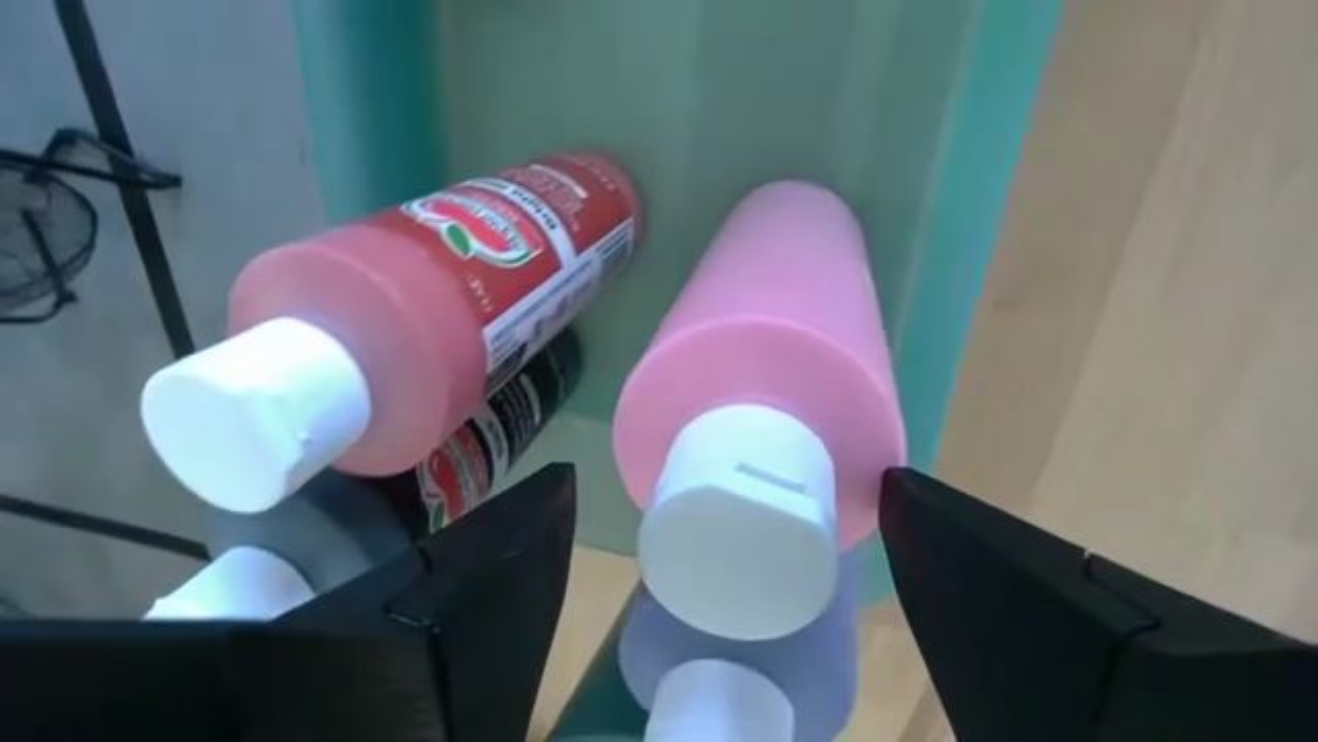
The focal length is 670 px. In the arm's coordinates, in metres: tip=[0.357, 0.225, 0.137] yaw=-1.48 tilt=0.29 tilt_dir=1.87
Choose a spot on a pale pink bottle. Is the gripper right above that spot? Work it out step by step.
Pale pink bottle: pixel (762, 413)
Where the gripper would land: (726, 493)
Offset right in the picture ≈ 0.004 m
Offset up in the picture ≈ 0.015 m
Picture right, in the arm's axes = (cos(yaw), sin(yaw)) = (cos(-1.48), sin(-1.48)) = (0.091, -0.996)
Picture up, in the arm's axes = (-sin(yaw), cos(yaw)) = (0.996, 0.091)
Move = offset right × picture right + offset up × picture up = 0.004 × (0.091, -0.996) + 0.015 × (0.996, 0.091) = (0.015, -0.003) m
Target = tip + move = (0.357, 0.225) + (0.015, -0.003) = (0.372, 0.222) m
Length of the move = √(0.015² + (-0.003)²) = 0.015 m
Lined up (within 0.02 m)? 0.015 < 0.02, so yes
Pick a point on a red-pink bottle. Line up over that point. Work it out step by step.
Red-pink bottle: pixel (423, 268)
Where the gripper would land: (726, 493)
Offset right in the picture ≈ -0.064 m
Offset up in the picture ≈ 0.029 m
Picture right, in the arm's axes = (cos(yaw), sin(yaw)) = (cos(-1.48), sin(-1.48)) = (0.091, -0.996)
Picture up, in the arm's axes = (-sin(yaw), cos(yaw)) = (0.996, 0.091)
Move = offset right × picture right + offset up × picture up = -0.064 × (0.091, -0.996) + 0.029 × (0.996, 0.091) = (0.023, 0.066) m
Target = tip + move = (0.357, 0.225) + (0.023, 0.066) = (0.380, 0.291) m
Length of the move = √(0.023² + 0.066²) = 0.070 m
Lined up to begin with (within 0.02 m)? 0.070 ≥ 0.02, so no
